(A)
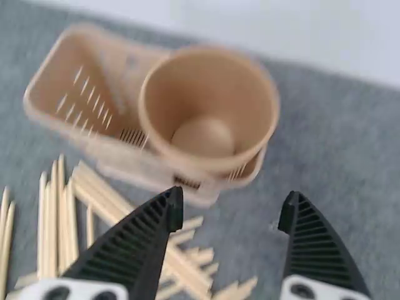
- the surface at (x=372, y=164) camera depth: 34 centimetres.
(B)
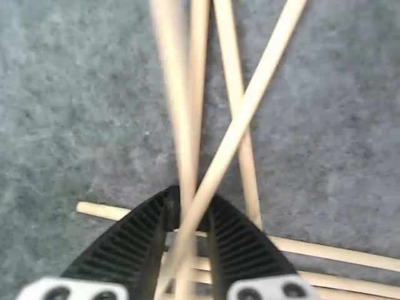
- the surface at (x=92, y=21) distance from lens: 11 centimetres.
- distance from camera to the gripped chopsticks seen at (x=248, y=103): 11 centimetres.
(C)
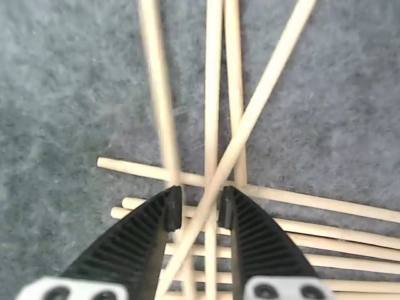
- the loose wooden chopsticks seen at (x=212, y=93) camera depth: 13 centimetres.
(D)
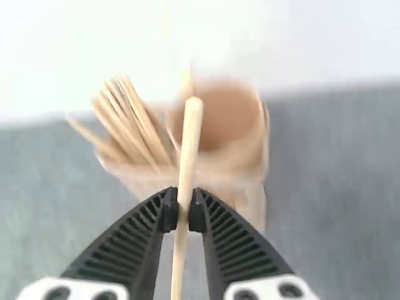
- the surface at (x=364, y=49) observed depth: 37 centimetres.
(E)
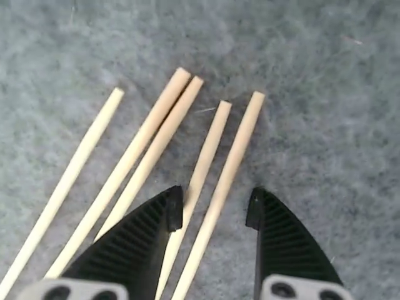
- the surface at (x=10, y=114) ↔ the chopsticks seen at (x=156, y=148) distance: 7 centimetres.
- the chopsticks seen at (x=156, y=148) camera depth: 12 centimetres.
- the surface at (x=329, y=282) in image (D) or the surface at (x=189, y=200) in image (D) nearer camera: The surface at (x=189, y=200) in image (D).
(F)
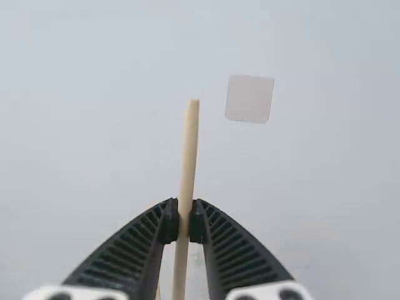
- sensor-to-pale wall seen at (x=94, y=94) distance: 37 centimetres.
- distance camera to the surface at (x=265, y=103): 34 centimetres.
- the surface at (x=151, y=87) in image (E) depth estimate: 12 centimetres.
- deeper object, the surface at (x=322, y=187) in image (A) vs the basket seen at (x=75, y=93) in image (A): The surface at (x=322, y=187) in image (A).
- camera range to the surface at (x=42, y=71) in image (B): 11 centimetres.
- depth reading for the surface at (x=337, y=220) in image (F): 37 centimetres.
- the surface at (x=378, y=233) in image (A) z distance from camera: 32 centimetres.
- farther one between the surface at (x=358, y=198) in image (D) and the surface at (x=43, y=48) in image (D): The surface at (x=43, y=48) in image (D).
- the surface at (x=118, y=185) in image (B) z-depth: 13 centimetres.
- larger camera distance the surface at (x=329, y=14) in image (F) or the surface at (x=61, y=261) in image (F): The surface at (x=61, y=261) in image (F).
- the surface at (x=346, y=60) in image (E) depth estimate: 11 centimetres.
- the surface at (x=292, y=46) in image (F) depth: 33 centimetres.
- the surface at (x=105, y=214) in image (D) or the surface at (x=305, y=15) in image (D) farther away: The surface at (x=105, y=214) in image (D).
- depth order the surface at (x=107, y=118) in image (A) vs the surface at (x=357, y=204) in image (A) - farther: The surface at (x=357, y=204) in image (A).
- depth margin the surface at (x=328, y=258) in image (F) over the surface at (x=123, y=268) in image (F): 30 centimetres.
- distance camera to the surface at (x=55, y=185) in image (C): 15 centimetres.
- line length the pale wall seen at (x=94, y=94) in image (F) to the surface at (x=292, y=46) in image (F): 25 centimetres.
